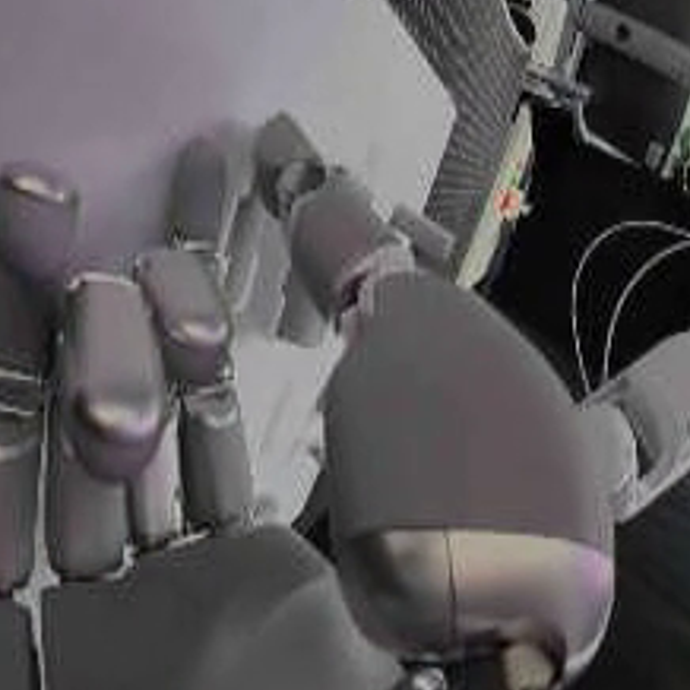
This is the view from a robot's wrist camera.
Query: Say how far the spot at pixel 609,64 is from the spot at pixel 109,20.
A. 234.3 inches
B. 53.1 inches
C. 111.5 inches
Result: B
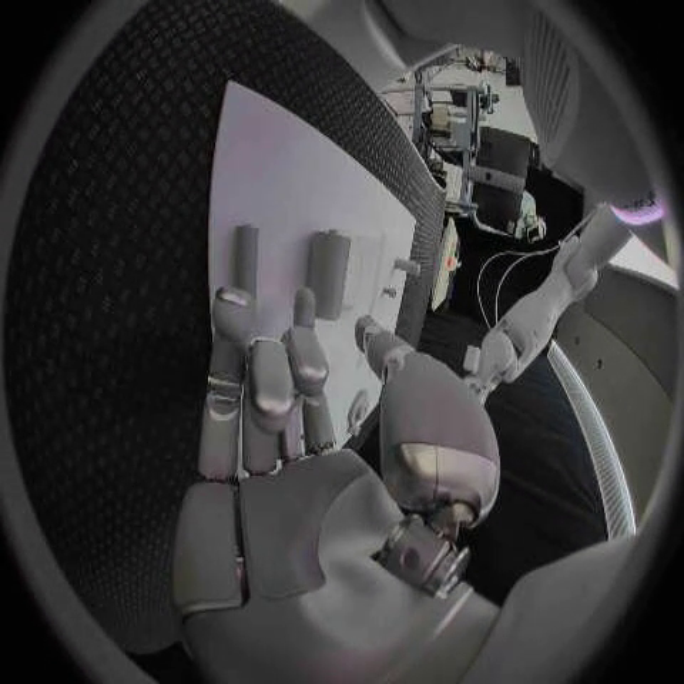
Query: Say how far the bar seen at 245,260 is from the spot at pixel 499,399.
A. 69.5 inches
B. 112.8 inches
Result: A
